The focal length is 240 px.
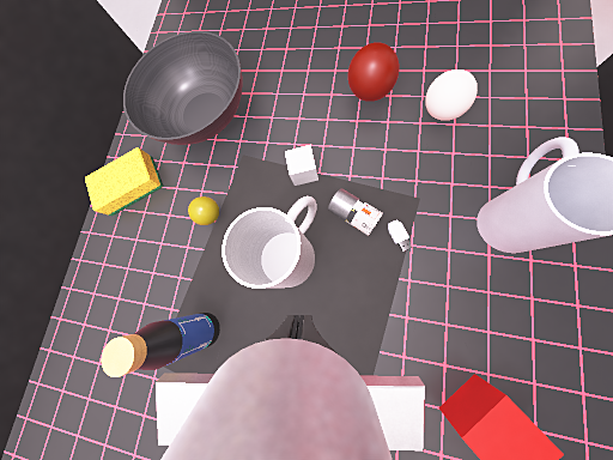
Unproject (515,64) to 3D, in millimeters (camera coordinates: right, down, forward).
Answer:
(289, -229, 336)

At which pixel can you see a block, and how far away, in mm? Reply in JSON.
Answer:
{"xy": [496, 424], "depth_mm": 209}

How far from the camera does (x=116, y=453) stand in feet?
0.993

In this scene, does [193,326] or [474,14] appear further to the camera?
[474,14]

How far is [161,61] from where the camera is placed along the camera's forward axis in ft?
1.235

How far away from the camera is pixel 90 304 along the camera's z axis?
0.354 metres

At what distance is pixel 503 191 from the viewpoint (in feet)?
0.989

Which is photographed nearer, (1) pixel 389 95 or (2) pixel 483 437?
(2) pixel 483 437

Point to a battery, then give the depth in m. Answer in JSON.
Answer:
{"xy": [354, 211], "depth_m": 0.291}

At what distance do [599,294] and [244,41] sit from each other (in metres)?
0.601

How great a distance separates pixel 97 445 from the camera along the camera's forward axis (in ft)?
1.012

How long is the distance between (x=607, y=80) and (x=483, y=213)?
479mm

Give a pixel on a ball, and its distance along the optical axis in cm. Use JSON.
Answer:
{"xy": [204, 211], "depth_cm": 31.8}

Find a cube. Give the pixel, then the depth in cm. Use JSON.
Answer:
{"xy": [301, 165], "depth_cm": 31.2}

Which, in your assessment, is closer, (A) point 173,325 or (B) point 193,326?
(A) point 173,325

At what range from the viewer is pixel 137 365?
201 millimetres

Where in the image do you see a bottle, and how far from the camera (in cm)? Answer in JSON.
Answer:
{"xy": [159, 344], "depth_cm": 22.1}

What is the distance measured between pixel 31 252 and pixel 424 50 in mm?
763

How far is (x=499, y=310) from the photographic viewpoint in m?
0.274

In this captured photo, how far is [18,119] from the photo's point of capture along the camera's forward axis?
0.417m

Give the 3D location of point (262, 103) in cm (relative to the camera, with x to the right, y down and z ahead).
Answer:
(-6.9, -20.1, 38.6)

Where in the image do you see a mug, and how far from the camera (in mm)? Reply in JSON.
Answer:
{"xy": [269, 247], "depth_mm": 327}

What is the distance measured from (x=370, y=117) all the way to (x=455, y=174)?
0.140 m
